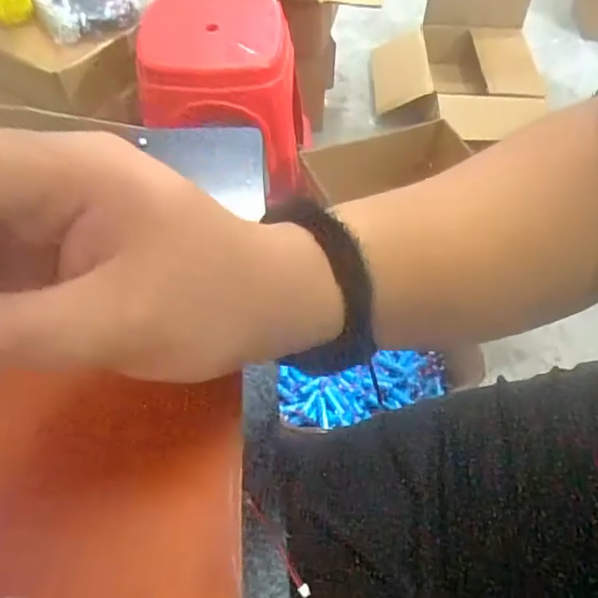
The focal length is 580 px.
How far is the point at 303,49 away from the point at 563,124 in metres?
1.067

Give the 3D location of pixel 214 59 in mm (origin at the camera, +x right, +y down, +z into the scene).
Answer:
(-143, -409, 978)

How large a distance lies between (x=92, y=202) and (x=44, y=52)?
43.47 inches

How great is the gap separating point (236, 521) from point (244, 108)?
92.1 cm

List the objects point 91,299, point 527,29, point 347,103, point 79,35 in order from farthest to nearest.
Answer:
point 527,29, point 347,103, point 79,35, point 91,299

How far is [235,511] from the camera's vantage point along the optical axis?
0.677 feet

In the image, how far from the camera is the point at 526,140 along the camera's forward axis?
311 millimetres

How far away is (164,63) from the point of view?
0.984 meters

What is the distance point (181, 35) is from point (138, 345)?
0.976 m

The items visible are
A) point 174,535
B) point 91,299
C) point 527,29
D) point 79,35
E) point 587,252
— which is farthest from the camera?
point 527,29

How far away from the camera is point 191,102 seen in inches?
40.25

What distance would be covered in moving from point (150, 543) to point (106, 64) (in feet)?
3.590

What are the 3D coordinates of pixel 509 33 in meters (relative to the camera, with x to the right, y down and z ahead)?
(0.611, -0.771, 1.609)

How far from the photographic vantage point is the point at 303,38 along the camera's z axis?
4.038 feet

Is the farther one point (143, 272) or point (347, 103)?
point (347, 103)

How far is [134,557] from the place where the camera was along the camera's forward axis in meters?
0.201

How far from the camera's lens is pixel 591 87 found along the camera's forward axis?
194.4 cm

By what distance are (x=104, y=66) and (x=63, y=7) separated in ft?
0.416

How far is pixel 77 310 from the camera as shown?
0.146 metres

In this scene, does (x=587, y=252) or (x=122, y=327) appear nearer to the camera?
(x=122, y=327)

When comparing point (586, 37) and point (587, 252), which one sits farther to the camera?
point (586, 37)

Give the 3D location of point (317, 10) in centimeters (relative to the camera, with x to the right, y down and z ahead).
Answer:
(4.0, -59.7, 116.6)

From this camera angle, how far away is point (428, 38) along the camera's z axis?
1661mm
